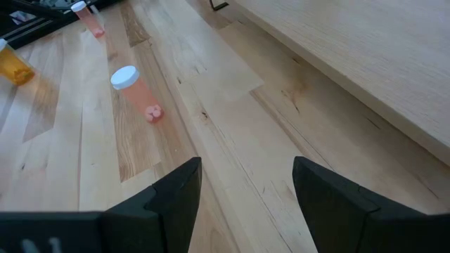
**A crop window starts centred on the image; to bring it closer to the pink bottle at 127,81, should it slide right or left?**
left

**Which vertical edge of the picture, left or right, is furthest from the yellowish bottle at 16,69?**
right

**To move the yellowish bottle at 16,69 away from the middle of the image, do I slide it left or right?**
left

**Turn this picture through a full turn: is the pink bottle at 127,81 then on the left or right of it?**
left

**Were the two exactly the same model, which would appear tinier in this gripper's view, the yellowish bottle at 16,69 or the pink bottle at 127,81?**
the yellowish bottle

